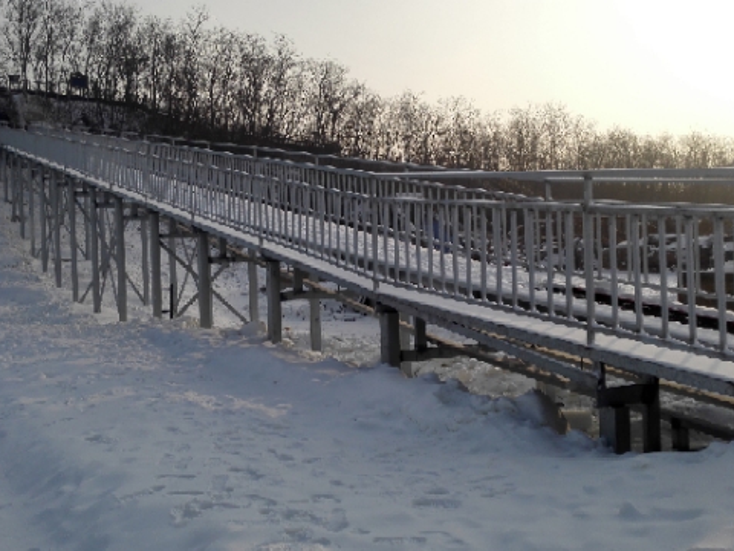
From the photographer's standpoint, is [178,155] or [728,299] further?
[178,155]

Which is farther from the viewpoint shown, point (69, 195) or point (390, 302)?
point (69, 195)

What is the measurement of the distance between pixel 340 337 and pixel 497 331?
53.4ft

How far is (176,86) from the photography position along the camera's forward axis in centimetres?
6064

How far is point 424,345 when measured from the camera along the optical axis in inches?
350

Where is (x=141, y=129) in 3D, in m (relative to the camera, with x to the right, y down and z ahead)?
(-12.71, -8.23, 54.35)

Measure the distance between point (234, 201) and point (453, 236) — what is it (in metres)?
5.76

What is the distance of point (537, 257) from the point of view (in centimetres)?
854

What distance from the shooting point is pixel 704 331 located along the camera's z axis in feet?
19.5

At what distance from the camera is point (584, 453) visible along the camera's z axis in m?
5.98

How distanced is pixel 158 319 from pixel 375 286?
21.7 feet

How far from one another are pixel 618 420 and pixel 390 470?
1435 mm

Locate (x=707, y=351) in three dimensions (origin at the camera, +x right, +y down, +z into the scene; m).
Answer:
(1.82, 0.41, 5.22)

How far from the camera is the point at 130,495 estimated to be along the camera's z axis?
531 cm

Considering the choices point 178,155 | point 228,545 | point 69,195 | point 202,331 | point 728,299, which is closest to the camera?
point 228,545

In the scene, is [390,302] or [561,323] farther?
[390,302]

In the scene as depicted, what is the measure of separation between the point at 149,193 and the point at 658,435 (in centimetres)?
1162

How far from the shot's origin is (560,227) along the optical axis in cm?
645

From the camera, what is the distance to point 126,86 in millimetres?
61586

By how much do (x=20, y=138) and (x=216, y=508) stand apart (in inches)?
970

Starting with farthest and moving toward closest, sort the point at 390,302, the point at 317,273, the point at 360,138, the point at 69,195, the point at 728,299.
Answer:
the point at 360,138
the point at 69,195
the point at 317,273
the point at 390,302
the point at 728,299

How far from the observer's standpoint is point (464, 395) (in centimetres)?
722

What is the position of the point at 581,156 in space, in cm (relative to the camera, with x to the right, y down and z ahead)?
(858, -474, 3884)
